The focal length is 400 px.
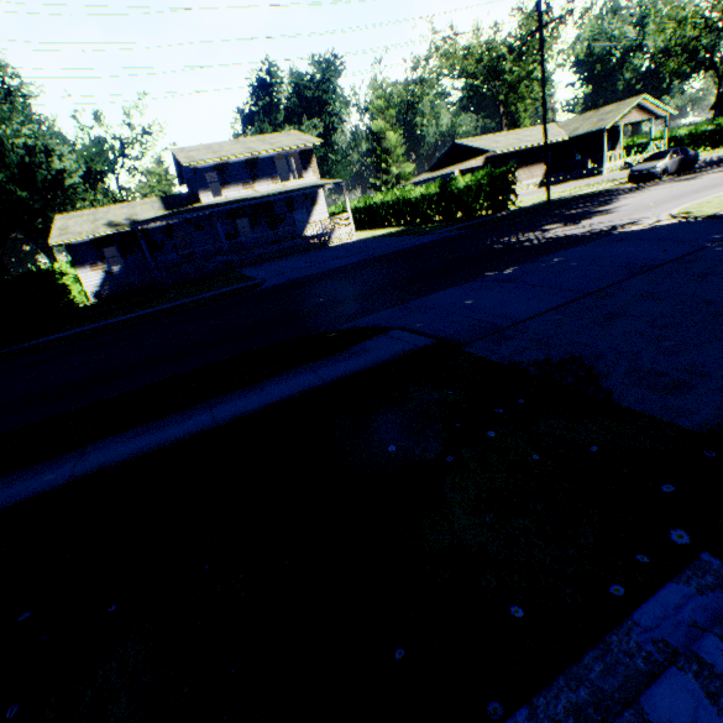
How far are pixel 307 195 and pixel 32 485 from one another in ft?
111

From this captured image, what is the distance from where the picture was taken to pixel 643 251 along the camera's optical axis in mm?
9339

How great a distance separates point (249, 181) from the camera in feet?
106

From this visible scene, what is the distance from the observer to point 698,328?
5262 millimetres

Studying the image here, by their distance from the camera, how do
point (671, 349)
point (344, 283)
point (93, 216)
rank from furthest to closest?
point (93, 216) → point (344, 283) → point (671, 349)

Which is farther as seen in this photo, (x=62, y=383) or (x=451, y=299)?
(x=62, y=383)

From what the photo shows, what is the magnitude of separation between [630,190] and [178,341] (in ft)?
82.2

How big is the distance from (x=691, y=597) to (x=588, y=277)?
300 inches

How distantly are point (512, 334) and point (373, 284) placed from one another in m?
6.88

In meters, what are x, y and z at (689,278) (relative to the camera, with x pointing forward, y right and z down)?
(7.09, 5.95, -1.51)

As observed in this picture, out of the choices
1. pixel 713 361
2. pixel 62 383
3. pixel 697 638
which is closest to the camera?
pixel 697 638

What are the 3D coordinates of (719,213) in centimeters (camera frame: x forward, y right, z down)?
(1118, 1030, -426)

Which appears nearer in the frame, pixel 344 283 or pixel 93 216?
pixel 344 283

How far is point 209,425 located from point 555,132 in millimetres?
53068

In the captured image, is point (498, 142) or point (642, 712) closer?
point (642, 712)

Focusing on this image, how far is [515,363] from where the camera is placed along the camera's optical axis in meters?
5.36

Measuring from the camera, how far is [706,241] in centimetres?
907

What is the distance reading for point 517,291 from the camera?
848 cm

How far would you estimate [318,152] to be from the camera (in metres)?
58.2

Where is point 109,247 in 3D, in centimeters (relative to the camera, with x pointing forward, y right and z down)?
(2963, -1881, -851)

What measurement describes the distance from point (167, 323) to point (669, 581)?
15.3 meters

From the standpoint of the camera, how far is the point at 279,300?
13.6 metres

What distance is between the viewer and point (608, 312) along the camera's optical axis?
6454 mm
